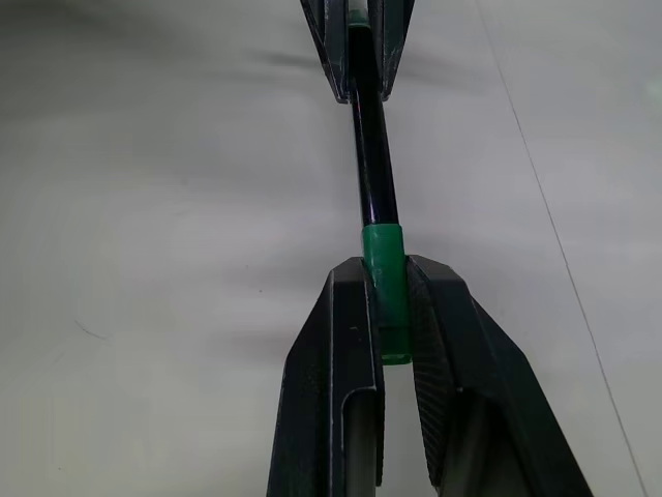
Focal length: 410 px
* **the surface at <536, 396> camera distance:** 6.1 centimeters
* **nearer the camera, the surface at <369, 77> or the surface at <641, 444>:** the surface at <369, 77>
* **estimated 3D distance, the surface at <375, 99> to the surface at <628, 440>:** 24.0 centimeters
